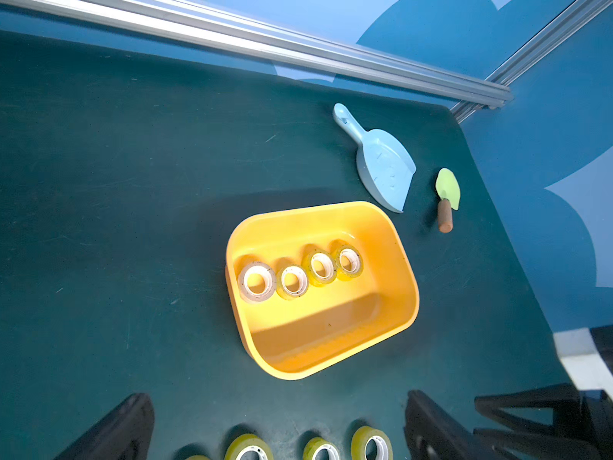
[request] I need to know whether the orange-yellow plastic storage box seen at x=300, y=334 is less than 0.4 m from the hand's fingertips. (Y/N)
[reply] Y
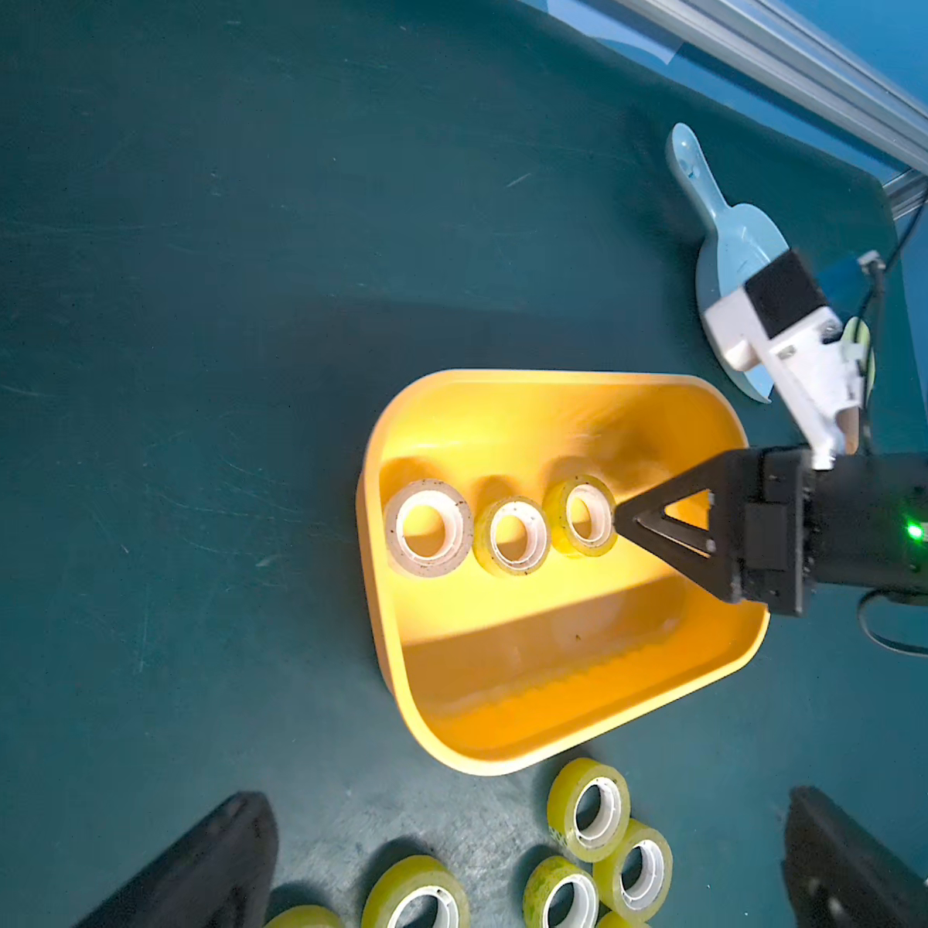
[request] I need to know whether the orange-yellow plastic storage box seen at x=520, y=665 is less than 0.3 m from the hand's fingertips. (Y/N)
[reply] Y
